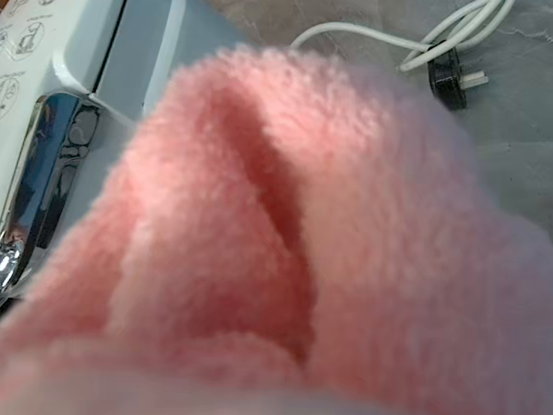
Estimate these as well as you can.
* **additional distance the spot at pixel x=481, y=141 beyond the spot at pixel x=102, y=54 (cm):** 9.7
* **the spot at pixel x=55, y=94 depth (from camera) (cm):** 25.6
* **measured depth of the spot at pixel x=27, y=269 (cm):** 25.8
